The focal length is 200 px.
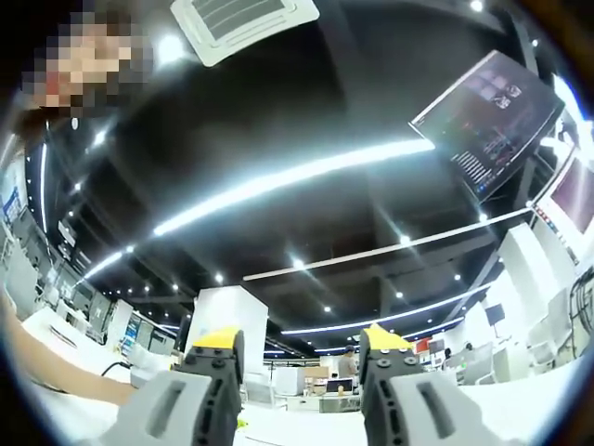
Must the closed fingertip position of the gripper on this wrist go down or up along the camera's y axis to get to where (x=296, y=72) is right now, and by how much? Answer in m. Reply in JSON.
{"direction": "up", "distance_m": 1.558}

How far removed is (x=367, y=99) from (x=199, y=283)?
13.768ft

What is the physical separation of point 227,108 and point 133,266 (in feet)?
13.873

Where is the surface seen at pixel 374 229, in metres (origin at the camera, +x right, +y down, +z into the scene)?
(1.101, -0.094, 2.717)

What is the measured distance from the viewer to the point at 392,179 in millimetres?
2127

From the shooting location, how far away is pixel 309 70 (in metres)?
1.306

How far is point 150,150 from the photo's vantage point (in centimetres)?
178.2

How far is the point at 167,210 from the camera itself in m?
2.482

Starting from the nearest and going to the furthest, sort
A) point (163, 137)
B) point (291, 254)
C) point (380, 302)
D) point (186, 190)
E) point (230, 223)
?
point (163, 137) < point (186, 190) < point (230, 223) < point (291, 254) < point (380, 302)

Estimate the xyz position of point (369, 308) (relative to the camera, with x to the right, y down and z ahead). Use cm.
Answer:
(170.6, 172.3, 429.1)

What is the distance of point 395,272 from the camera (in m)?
3.359

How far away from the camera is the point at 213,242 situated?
298.6cm

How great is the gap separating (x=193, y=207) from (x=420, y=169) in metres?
2.930

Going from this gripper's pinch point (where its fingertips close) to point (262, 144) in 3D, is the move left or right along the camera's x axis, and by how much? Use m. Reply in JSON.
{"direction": "left", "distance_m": 0.400}

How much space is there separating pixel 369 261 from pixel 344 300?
1.323 meters

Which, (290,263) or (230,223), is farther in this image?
(290,263)

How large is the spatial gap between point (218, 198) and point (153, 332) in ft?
18.395

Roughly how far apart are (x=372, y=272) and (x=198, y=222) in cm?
307.3

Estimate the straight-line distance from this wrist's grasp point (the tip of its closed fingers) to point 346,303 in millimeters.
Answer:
4374

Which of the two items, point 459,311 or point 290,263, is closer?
point 290,263

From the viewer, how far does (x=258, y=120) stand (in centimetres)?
169.2

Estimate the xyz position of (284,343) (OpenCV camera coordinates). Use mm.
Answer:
(-384, 2829, 4644)

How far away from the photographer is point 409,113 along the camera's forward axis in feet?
4.932

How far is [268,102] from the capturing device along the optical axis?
1.557m

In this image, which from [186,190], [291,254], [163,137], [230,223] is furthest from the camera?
[291,254]

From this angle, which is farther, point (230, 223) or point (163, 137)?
point (230, 223)

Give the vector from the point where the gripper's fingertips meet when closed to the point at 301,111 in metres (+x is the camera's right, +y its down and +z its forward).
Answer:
(0.010, -1.270, 1.494)
